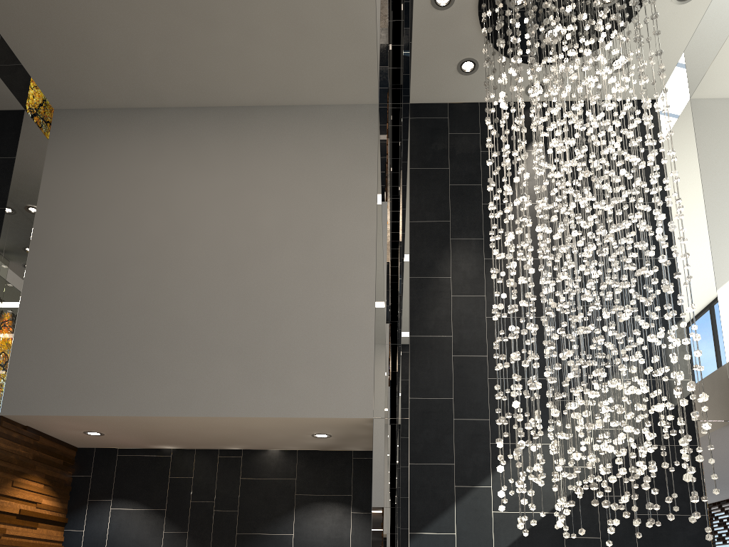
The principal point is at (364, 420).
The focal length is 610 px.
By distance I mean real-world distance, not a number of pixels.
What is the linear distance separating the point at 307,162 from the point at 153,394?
8.52ft

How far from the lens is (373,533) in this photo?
16.0ft

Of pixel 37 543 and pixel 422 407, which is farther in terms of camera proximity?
pixel 37 543

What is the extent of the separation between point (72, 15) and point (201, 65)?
1055 millimetres

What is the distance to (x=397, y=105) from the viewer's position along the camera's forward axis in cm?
590

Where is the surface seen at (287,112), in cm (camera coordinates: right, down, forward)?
(-74, -298, 594)

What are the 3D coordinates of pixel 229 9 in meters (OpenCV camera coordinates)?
(-1.09, -3.33, 4.97)

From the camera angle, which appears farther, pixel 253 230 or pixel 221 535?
pixel 221 535

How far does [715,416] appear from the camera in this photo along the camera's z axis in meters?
4.99

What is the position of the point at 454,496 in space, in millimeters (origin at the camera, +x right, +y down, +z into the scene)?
(722, 607, 4918)

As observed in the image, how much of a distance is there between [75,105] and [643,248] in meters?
5.45

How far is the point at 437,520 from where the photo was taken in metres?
4.88

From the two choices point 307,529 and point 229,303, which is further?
point 307,529

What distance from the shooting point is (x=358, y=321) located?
17.5 feet

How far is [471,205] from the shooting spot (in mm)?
5586

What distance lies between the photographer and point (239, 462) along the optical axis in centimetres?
639

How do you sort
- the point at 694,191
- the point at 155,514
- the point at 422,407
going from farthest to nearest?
1. the point at 155,514
2. the point at 694,191
3. the point at 422,407

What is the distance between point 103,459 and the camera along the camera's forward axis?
647 cm

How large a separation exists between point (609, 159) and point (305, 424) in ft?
12.1

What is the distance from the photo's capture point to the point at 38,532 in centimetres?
585

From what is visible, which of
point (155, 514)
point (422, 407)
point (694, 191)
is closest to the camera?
point (422, 407)

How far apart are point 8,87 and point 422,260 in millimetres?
4262

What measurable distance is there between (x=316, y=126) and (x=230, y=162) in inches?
35.2
